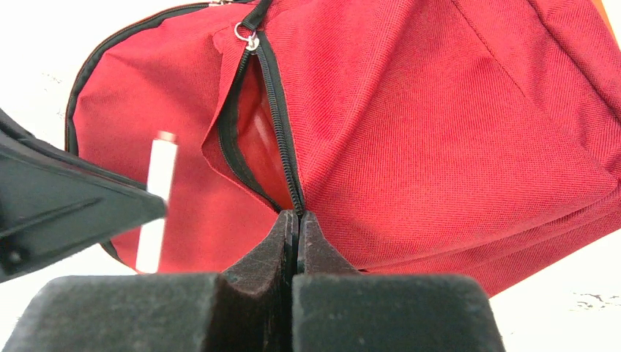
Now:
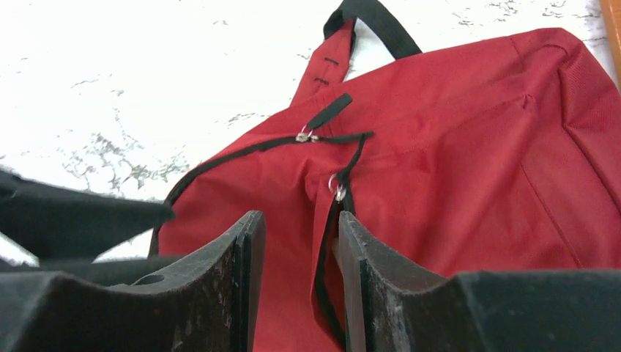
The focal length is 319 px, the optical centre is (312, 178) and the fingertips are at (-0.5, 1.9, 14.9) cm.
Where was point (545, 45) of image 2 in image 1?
out of view
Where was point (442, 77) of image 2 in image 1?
out of view
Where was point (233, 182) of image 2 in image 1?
[144, 52]
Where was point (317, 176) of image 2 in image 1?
[226, 29]
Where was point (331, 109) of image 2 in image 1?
out of view
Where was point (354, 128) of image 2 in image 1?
out of view
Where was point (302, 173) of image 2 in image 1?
[211, 29]
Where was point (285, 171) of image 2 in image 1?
[196, 31]
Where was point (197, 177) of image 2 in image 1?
[105, 53]
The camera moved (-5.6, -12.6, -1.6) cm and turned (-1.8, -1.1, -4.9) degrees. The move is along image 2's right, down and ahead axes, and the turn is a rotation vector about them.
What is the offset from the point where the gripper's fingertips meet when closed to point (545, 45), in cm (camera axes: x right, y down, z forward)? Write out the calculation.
Same point in image 1: out of view, so can't triangulate
Depth by eye ≈ 21.9 cm
Right of the camera ≈ 16.3 cm
Down from the camera ≈ -9.2 cm
From the fingertips = (right, down, depth) − fingertips = (16.3, -9.2, 21.9) − (-0.5, 1.9, 14.9) = (16.8, -11.1, 7.0) cm
Between the fingers? no
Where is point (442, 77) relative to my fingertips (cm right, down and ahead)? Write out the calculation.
Same point in image 1: out of view, so can't triangulate
Depth by eye ≈ 26.8 cm
Right of the camera ≈ 11.1 cm
Down from the camera ≈ -8.5 cm
From the fingertips = (right, down, depth) − fingertips = (11.1, -8.5, 26.8) − (-0.5, 1.9, 14.9) = (11.6, -10.4, 11.9) cm
Between the fingers? no
